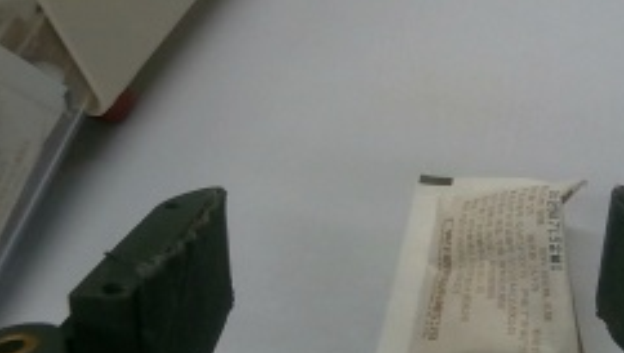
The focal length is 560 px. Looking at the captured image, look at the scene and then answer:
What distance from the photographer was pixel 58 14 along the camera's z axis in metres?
0.156

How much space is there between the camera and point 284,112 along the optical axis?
0.638 ft

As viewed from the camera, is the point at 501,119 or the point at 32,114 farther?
the point at 501,119

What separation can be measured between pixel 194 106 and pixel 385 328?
107 mm

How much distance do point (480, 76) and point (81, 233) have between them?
0.140m

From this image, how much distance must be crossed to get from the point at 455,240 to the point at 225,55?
0.119m

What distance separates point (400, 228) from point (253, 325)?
48 mm

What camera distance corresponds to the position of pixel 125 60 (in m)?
0.185

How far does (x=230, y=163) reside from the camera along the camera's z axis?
18.4cm

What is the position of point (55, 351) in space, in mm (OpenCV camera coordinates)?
(-29, 20, 66)

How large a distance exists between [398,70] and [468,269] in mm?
87

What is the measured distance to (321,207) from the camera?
0.168 meters

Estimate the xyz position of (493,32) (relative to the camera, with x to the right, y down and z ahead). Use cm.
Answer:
(6.8, -5.4, 20.5)

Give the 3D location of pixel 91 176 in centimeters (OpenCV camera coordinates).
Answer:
(-7.1, 0.0, 19.0)

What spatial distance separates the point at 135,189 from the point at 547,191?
12.4 cm

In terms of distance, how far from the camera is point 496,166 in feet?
0.550

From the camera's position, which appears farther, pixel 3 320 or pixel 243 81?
pixel 243 81

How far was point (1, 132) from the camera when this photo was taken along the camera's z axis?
14.9 centimetres

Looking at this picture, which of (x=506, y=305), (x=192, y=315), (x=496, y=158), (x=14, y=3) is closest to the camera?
(x=192, y=315)

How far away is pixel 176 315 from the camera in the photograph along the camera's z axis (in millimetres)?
77

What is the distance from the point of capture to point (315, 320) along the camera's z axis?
0.146m

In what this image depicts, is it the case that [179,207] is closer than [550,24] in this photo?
Yes

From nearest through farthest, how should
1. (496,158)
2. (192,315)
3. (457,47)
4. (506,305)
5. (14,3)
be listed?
(192,315), (506,305), (14,3), (496,158), (457,47)
